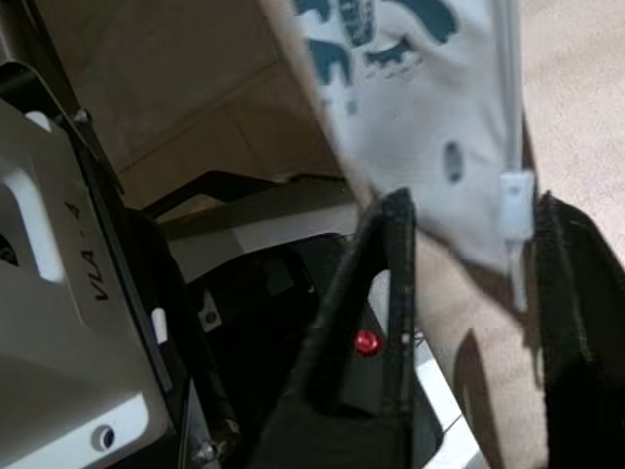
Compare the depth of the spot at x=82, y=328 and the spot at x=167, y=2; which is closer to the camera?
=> spot at x=82, y=328
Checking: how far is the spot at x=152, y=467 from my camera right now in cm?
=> 33.4
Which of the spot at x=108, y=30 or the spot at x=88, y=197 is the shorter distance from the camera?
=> spot at x=88, y=197
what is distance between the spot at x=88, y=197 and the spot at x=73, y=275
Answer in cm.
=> 7.9
